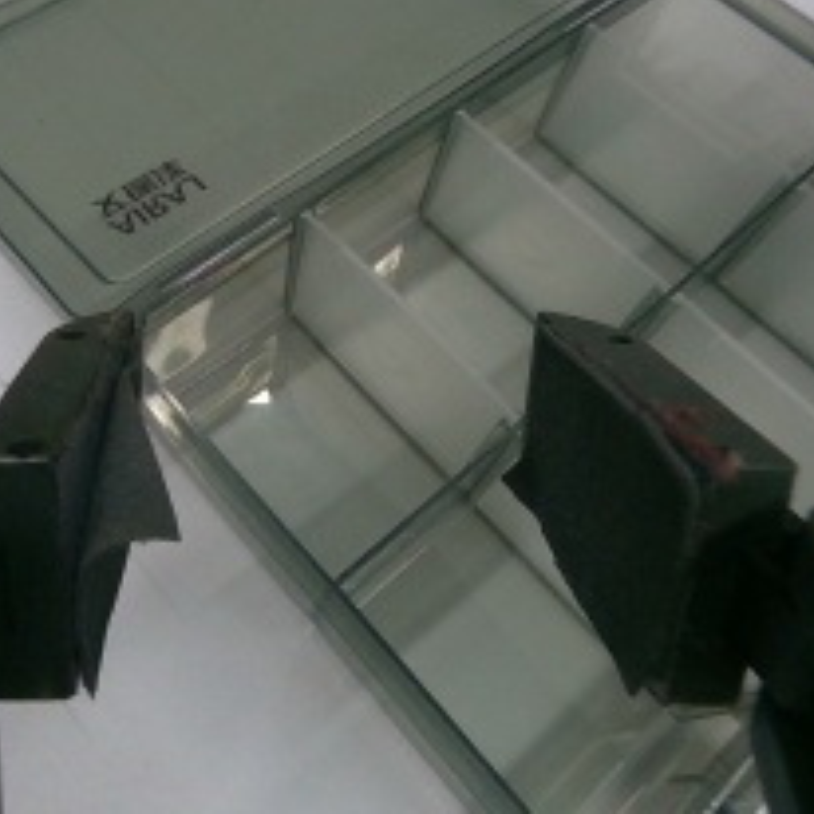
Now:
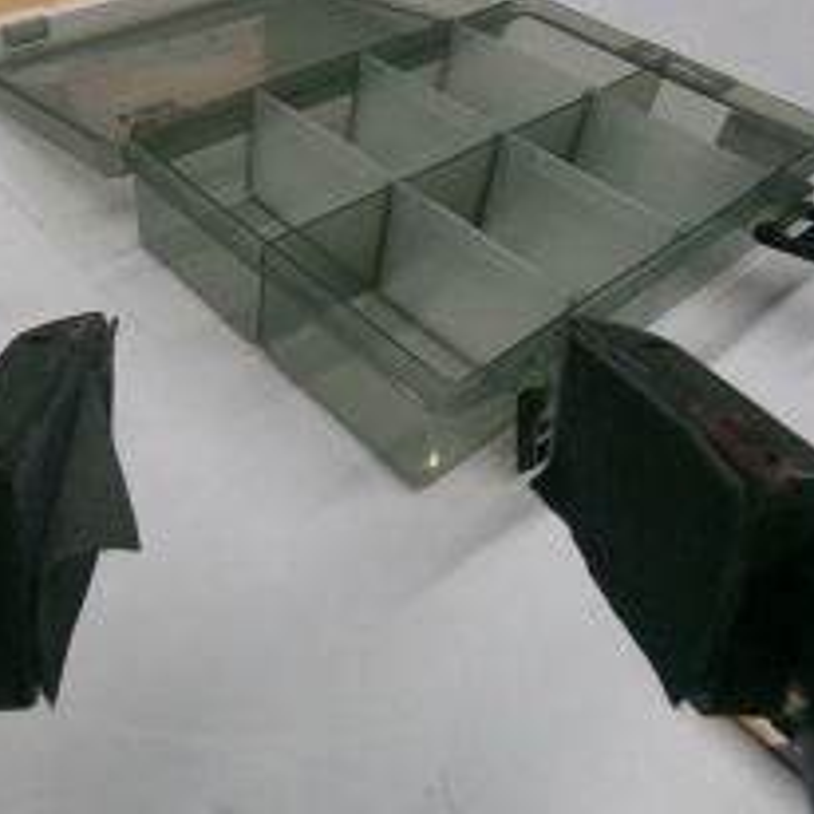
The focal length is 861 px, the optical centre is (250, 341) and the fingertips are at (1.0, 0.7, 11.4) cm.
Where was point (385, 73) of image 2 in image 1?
[486, 147]
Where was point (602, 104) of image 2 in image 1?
[799, 202]
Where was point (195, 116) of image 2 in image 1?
[222, 265]
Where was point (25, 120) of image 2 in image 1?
out of view
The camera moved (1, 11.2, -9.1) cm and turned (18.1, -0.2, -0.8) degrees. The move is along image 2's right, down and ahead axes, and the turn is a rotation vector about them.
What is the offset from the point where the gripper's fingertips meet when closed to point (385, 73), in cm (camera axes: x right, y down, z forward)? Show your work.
Same point in image 1: (486, 147)
Lens distortion: small
Without the rotation = (486, 147) rotated by (-18.1, 0.2, 0.8) degrees = (485, 426)
Shift in y = 426 - 73 = 353 px
Pixels from centre = 426 - 341 = 85 px
Depth = (focal length · move down - pixels from centre · move ahead) / shift = (861 · 11.2 - 85 · (-9.1)) / 353 = (9643.2 - (-773.5)) / 353 = 10416.7 / 353 = 29.5 cm
Right of the camera = (x - centre x) · depth / focal length = (385 - 250) · 29.5 / 861 = 4.6 cm
Down from the camera = (y - centre y) · depth / focal length = (73 - 341) · 29.5 / 861 = -9.2 cm
Offset = (right, down, depth) - fingertips = (4.6, -9.2, 29.5) - (1.0, 0.7, 11.4) = (3.6, -9.9, 18.1) cm
Between the fingers? no
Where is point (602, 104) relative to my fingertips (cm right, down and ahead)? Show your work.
Same point in image 1: (799, 202)
Lens distortion: small
Without the rotation = (799, 202) rotated by (-18.1, 0.2, 0.8) degrees = (804, 484)
Shift in y = 484 - 104 = 380 px
Pixels from centre = 484 - 341 = 143 px
Depth = (focal length · move down - pixels from centre · move ahead) / shift = (861 · 11.2 - 143 · (-9.1)) / 380 = (9643.2 - (-1301.3)) / 380 = 10944.5 / 380 = 28.8 cm
Right of the camera = (x - centre x) · depth / focal length = (602 - 250) · 28.8 / 861 = 11.8 cm
Down from the camera = (y - centre y) · depth / focal length = (104 - 341) · 28.8 / 861 = -7.9 cm
Offset = (right, down, depth) - fingertips = (11.8, -7.9, 28.8) - (1.0, 0.7, 11.4) = (10.8, -8.6, 17.4) cm
Between the fingers? no
